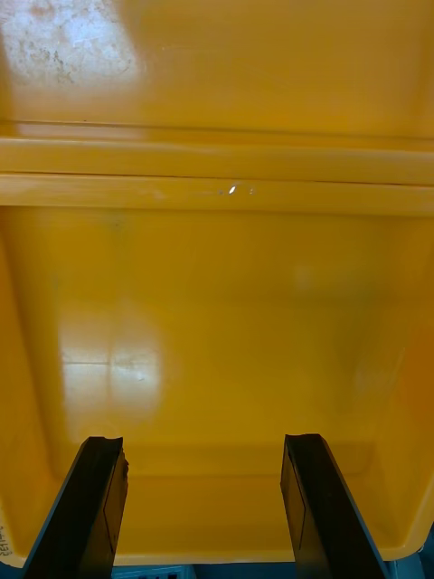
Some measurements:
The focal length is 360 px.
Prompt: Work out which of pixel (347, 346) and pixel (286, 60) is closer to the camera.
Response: It's pixel (286, 60).

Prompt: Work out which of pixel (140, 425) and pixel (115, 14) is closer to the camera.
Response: It's pixel (115, 14).

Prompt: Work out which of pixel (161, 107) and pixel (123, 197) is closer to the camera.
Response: It's pixel (123, 197).

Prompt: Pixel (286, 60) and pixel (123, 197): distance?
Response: It comes to 4.9 inches.

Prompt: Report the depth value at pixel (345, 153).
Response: The camera is 6.4 inches from pixel (345, 153).

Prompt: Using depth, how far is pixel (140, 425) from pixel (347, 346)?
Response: About 7.4 inches, straight-line.

